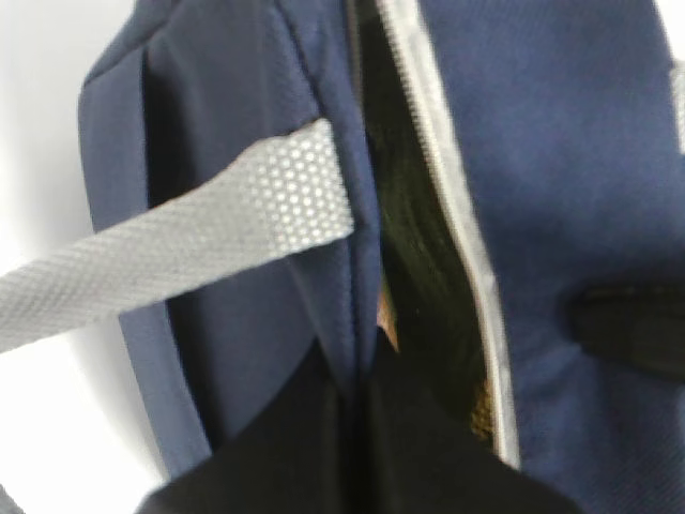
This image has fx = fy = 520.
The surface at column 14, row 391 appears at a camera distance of 23.4 centimetres.
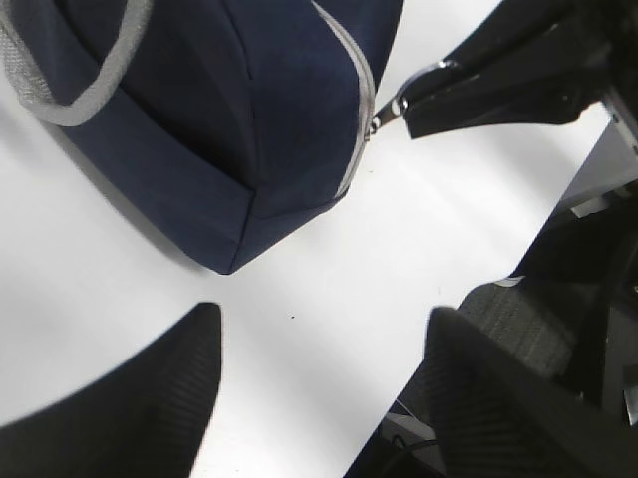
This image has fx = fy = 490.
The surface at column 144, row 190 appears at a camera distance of 28.3 centimetres.
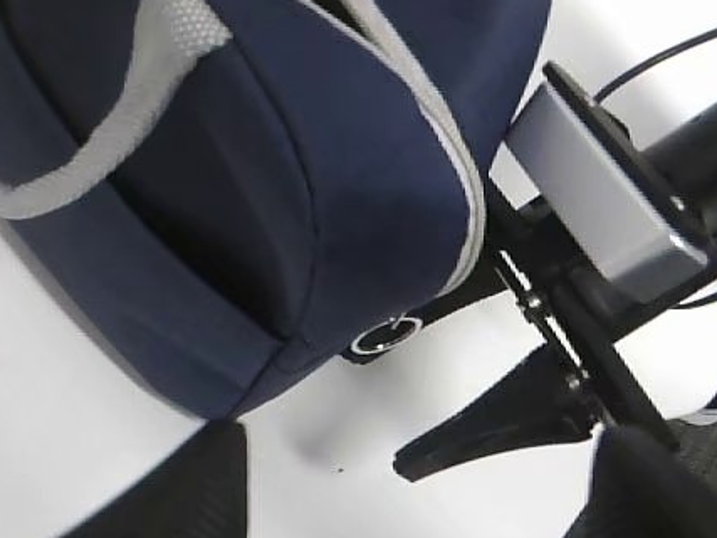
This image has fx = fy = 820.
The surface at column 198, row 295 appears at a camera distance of 26.3 centimetres.
